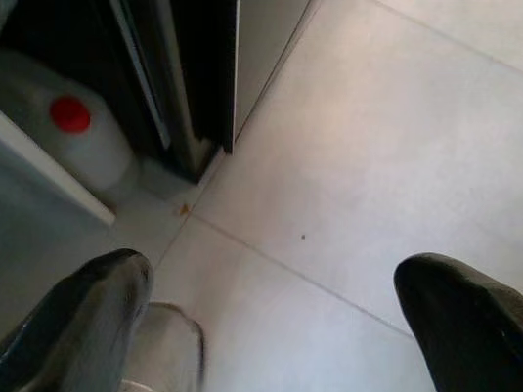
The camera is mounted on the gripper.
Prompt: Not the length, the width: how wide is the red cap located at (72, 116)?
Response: The true width of the red cap located at (72, 116) is 1.8 in.

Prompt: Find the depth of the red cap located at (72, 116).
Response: In camera coordinates, the red cap located at (72, 116) has a depth of 18.0 in.

